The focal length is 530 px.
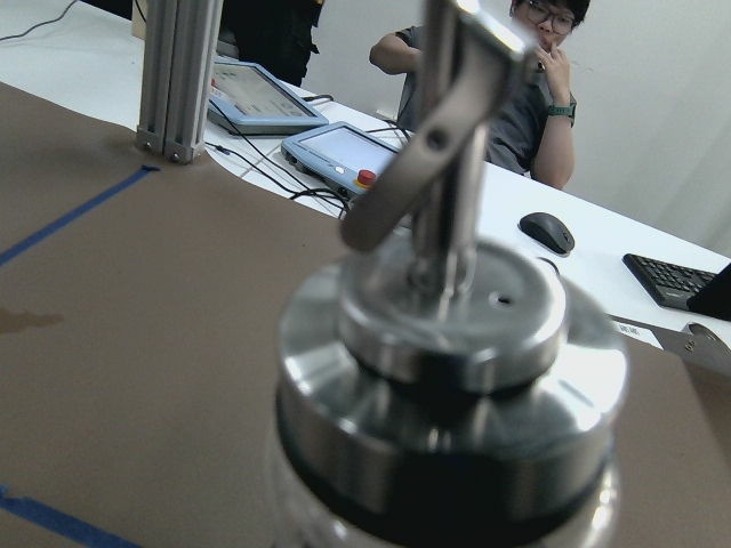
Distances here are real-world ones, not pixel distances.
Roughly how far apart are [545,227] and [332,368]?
88.9 cm

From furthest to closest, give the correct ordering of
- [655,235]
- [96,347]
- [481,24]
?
[655,235], [96,347], [481,24]

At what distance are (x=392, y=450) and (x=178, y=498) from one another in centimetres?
21.9

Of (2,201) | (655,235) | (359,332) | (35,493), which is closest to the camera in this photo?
(359,332)

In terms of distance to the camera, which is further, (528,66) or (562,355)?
(562,355)

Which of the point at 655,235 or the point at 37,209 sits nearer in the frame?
the point at 37,209

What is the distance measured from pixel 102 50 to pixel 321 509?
45.45 inches

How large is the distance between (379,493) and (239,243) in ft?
1.31

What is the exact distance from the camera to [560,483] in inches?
5.37

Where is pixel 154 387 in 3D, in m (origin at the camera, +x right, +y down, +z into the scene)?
(-0.141, 0.077, 0.351)

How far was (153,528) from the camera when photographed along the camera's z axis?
0.922 feet

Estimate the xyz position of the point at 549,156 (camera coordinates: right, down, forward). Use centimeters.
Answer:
(52.4, -33.1, 151.3)

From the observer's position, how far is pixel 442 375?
0.439 feet

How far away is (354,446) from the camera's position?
13.4 cm

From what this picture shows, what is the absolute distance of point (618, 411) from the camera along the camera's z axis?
0.48 meters

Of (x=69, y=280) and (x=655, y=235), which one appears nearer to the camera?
(x=69, y=280)

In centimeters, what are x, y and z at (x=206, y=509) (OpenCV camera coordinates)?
(-9.0, 13.4, 29.7)

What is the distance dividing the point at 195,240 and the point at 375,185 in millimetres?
386

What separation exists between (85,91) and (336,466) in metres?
0.94

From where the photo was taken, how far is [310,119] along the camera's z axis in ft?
3.31

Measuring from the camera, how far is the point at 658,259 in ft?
3.52

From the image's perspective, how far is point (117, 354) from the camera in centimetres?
36.2

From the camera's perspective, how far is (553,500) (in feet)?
0.46
